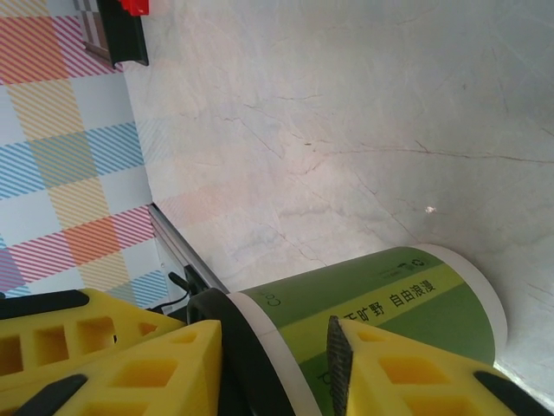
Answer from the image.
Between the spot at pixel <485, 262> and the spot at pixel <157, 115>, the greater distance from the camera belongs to the spot at pixel <157, 115>.
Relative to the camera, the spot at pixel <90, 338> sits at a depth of 10.8cm.
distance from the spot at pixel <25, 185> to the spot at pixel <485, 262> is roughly 66.6cm
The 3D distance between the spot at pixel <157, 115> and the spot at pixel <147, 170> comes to 18.1cm.
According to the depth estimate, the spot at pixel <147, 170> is 61.7cm from the camera.
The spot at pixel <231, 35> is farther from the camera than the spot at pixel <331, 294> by 13.2cm.
